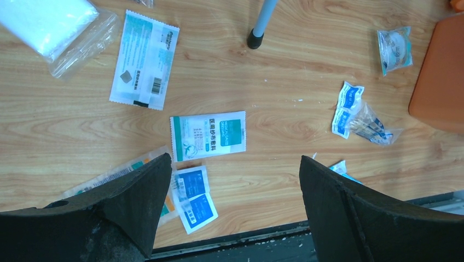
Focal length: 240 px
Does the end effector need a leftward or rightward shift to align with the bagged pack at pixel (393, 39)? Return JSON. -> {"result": "right"}
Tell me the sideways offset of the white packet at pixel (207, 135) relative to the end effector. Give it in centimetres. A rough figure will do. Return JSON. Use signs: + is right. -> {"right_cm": -4}
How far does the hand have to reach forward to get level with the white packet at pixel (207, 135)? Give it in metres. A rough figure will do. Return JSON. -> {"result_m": 0.12}
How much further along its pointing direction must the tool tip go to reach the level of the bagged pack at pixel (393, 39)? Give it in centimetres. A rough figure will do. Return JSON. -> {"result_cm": 31}
